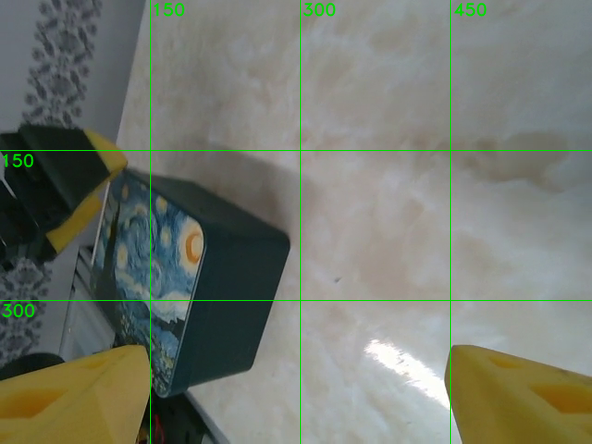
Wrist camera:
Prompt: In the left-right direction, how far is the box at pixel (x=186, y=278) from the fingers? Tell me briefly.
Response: 7.0 cm left, more or less.

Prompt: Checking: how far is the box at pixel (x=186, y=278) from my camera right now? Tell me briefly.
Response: 23.2 cm, roughly.

